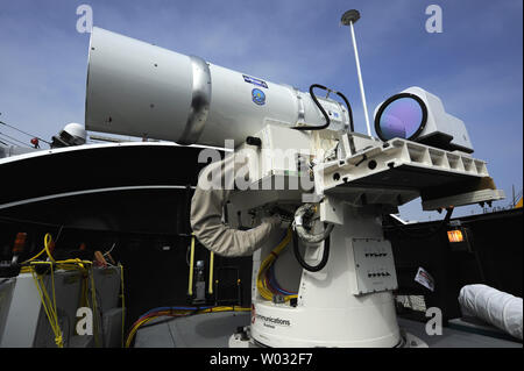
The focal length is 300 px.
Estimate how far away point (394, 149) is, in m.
1.656
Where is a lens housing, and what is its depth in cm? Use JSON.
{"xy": [401, 118], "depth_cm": 210.6}
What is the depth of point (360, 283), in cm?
206.3
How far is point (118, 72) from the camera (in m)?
1.924
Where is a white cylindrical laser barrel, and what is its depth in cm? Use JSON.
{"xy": [188, 97], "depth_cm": 212.1}
